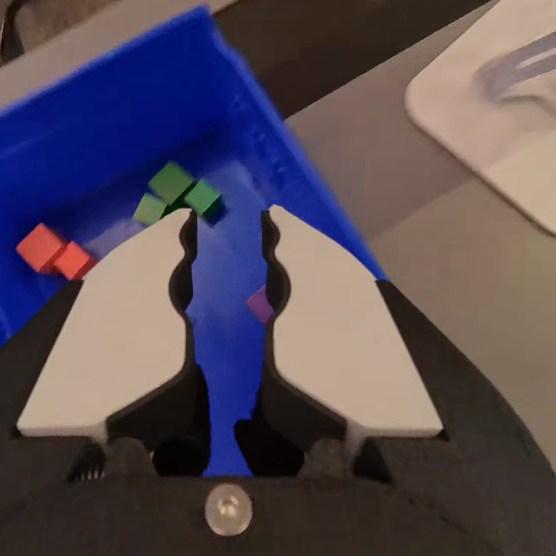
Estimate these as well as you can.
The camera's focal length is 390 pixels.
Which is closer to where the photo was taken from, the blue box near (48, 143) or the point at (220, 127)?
The blue box near (48, 143) is closest.
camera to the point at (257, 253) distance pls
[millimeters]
Estimated at 284 mm.
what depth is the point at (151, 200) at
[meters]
It's about 0.267 m away.
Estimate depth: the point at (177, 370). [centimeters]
Somewhere near 7.1 cm.
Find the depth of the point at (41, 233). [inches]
10.1 in or so.
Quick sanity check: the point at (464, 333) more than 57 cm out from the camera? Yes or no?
No.
